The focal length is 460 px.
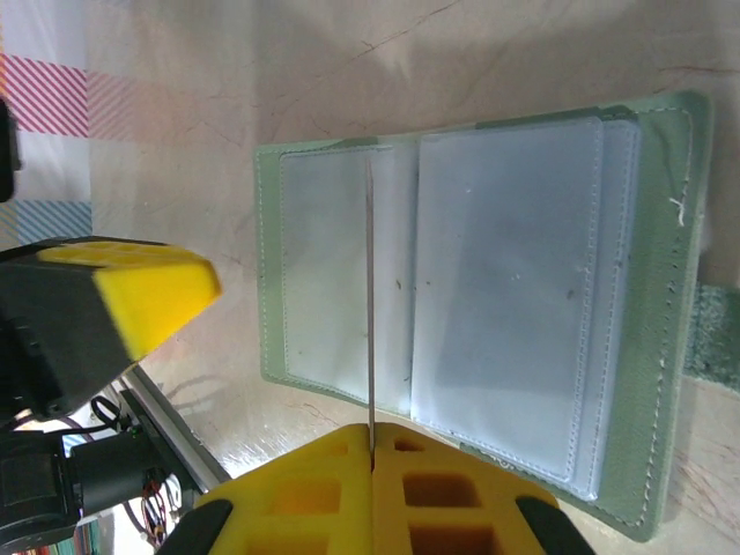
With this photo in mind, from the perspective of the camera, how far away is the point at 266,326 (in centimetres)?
25.2

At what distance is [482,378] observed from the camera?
138mm

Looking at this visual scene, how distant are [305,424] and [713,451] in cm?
17.2

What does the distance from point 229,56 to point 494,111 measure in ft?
0.622

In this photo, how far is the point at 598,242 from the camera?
110 millimetres

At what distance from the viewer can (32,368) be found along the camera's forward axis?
17.1 centimetres

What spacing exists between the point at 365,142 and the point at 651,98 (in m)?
0.101

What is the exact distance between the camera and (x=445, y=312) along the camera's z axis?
14.6 cm

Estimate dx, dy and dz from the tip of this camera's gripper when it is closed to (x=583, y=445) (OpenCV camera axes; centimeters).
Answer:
(5.5, 0.8, 2.4)

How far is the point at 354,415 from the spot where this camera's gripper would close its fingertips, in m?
0.109

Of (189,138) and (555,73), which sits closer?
(555,73)

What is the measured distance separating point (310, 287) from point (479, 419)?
100mm

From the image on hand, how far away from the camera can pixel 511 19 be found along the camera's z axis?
13.0 cm

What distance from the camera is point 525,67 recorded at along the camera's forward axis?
0.128m

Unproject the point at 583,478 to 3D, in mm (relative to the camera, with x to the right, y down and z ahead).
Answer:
(57, 52, 118)

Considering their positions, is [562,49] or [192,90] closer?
[562,49]

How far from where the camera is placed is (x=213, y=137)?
0.287m

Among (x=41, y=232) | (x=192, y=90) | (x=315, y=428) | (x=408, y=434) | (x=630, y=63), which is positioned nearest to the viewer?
(x=408, y=434)

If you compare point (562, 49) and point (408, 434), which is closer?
point (408, 434)

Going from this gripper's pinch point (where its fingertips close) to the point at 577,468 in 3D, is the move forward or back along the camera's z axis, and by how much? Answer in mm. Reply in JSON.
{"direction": "forward", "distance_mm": 26}

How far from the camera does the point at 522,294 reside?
12.6 centimetres

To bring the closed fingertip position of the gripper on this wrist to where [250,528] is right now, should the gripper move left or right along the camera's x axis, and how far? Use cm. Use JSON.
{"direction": "left", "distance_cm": 1.6}

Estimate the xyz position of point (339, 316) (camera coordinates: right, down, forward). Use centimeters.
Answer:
(-1.1, 1.6, 19.4)

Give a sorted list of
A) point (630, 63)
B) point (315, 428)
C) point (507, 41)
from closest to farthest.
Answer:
point (630, 63) → point (507, 41) → point (315, 428)

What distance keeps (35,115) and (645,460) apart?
72.4 cm

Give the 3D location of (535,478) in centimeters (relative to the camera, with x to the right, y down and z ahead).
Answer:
(4.8, 5.6, 12.8)

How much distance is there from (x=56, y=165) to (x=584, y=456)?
0.704 metres
